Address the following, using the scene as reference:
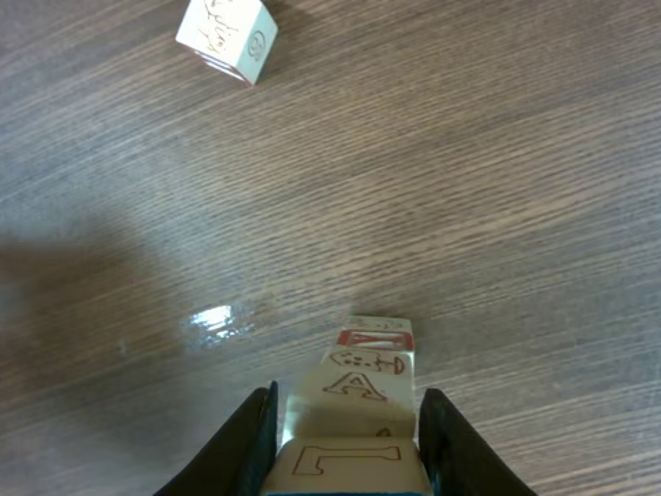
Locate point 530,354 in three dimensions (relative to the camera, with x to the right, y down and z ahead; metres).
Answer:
(0.097, 0.052, 0.211)

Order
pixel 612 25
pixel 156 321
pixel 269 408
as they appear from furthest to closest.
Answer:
pixel 156 321 > pixel 612 25 > pixel 269 408

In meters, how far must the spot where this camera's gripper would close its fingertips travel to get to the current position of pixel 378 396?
0.01

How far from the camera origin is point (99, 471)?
25.0 centimetres

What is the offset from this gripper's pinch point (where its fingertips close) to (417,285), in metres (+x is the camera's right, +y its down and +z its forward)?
(0.039, -0.016, 0.123)

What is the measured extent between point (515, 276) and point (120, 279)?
0.664 ft

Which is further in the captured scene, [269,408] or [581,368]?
[581,368]

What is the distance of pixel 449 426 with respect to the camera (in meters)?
0.07

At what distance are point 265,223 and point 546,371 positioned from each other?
6.11 inches

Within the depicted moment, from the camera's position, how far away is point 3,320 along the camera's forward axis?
254 millimetres

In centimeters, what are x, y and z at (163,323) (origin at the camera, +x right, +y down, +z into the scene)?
(-8.8, 4.0, 23.9)

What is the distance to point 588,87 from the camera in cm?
20.0

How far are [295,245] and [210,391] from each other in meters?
0.09

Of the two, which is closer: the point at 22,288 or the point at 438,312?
the point at 438,312

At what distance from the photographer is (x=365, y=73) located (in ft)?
0.71

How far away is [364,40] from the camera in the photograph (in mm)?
215

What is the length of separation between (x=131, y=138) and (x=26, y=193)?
0.222ft

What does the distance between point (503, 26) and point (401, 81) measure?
0.05 m

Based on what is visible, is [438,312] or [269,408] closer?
[269,408]

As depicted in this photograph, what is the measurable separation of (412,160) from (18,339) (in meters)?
0.23

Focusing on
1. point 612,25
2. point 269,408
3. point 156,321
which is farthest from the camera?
point 156,321

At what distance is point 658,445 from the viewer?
0.669 ft

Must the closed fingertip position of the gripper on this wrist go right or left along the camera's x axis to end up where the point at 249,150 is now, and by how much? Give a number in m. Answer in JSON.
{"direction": "left", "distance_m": 0.044}

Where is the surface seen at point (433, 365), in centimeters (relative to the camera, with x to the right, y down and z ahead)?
(5.1, 5.8, 21.8)

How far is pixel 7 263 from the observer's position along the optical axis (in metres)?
0.25

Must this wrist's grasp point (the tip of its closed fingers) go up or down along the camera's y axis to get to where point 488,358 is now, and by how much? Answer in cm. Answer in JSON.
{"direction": "down", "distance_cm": 1.9}

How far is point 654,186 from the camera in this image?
0.20m
